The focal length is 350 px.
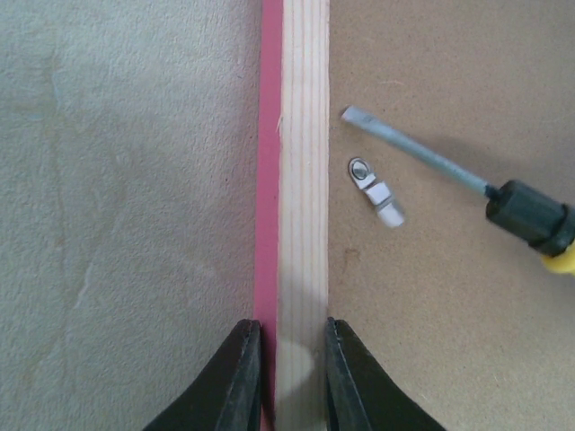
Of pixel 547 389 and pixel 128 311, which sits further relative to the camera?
pixel 547 389

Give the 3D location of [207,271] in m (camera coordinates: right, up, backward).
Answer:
(-0.023, -0.015, -0.097)

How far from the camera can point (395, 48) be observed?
115 millimetres

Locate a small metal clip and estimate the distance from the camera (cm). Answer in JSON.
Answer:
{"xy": [373, 190], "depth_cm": 10.5}

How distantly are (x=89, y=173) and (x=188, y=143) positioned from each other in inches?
1.03

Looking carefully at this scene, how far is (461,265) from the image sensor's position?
0.386 ft

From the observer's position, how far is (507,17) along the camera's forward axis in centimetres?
13.7

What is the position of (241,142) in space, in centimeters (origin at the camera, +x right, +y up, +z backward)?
(-1.4, 2.2, -10.3)

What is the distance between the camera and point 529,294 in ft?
0.423

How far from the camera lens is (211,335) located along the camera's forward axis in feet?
0.315

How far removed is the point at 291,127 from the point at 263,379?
0.206 feet

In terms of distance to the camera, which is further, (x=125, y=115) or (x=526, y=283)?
(x=526, y=283)

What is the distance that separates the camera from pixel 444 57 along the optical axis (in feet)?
0.401

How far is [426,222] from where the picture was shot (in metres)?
0.114

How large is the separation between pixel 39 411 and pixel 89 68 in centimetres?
8.4

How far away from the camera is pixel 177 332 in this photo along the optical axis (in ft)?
0.304

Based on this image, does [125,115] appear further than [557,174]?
No

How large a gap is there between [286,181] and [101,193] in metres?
0.047
